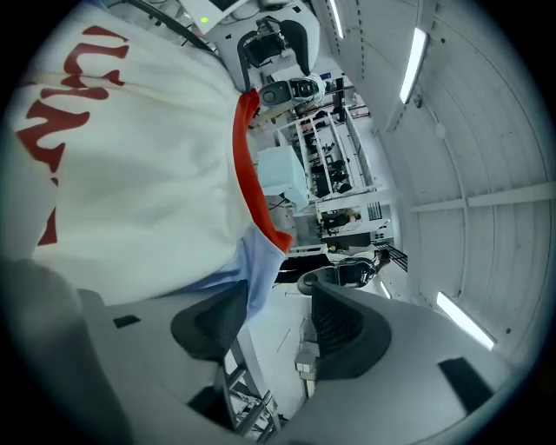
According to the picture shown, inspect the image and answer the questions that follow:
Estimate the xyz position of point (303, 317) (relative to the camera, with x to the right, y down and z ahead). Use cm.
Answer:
(63.6, 248.1, 281.8)

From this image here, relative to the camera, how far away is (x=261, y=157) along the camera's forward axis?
166.1cm

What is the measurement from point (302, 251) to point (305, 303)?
5.340 ft

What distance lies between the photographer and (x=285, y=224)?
2694 mm

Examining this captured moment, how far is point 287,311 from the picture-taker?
2121 mm

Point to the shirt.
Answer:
(130,174)

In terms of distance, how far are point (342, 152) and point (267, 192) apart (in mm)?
1869

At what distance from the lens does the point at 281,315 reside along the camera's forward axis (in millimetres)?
1941

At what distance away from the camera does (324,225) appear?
447.6cm

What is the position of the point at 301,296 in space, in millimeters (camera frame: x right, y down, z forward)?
(404, 1333, 2040)

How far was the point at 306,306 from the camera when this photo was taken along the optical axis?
307.6 cm

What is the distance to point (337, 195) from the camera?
2395 mm

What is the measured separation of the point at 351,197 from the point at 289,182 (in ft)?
6.725

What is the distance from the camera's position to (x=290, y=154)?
4.961ft
